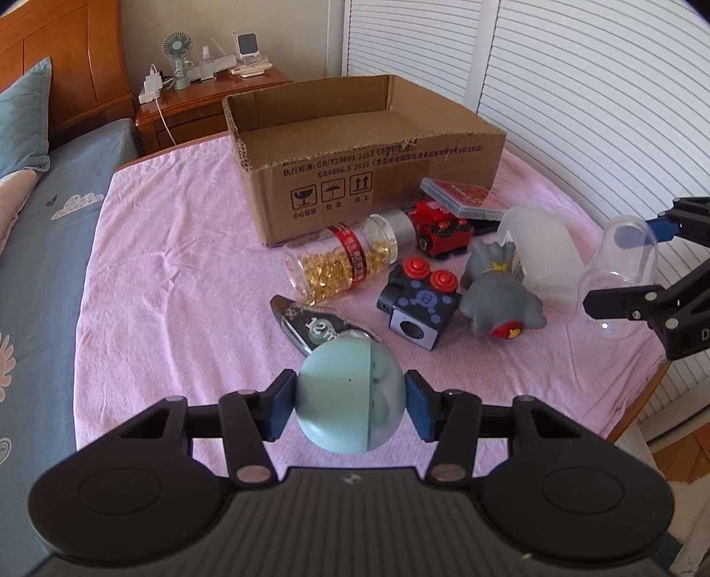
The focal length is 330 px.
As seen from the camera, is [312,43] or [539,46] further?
[312,43]

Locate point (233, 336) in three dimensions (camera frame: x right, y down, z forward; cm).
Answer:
(-8.1, 2.6, 21.8)

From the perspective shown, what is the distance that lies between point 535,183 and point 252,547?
0.453m

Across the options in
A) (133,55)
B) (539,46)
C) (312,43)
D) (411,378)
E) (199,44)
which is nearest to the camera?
(411,378)

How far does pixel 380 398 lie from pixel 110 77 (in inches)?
46.06

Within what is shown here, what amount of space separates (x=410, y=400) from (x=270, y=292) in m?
0.149

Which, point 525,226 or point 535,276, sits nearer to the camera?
point 535,276

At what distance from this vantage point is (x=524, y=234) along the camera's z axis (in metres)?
0.243

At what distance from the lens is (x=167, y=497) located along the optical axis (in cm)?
4.7

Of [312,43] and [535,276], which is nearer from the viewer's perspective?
[535,276]

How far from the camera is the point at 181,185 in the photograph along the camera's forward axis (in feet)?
1.095

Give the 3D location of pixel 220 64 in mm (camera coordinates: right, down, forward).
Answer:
(-451, -813, 869)

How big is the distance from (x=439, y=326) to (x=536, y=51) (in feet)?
2.058

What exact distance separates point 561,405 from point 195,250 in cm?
31.8

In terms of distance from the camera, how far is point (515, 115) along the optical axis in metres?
0.557

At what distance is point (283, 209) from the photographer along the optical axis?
0.244m

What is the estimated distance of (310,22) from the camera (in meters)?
0.978

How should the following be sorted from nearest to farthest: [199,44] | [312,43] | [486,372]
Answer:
[486,372] < [199,44] < [312,43]

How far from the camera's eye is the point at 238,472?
0.198 feet

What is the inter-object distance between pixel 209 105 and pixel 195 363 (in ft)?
2.794

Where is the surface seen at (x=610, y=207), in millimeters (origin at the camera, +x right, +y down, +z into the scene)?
(470, -166, 443)

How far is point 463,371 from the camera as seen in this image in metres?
0.207

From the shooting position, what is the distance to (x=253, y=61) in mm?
885
